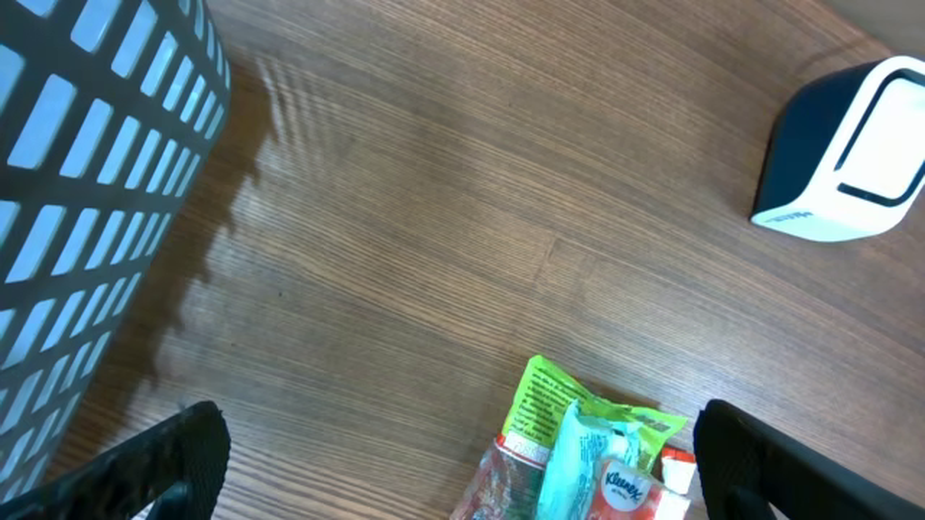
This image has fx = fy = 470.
Q1. Which arrow key, right or left, moves a cursor on this image from the white barcode scanner toward the green packet at 551,389?
A1. left

Q2. If the white barcode scanner were pushed directly toward the centre of the photo, which way would it move in the image, left or right?
A2. left

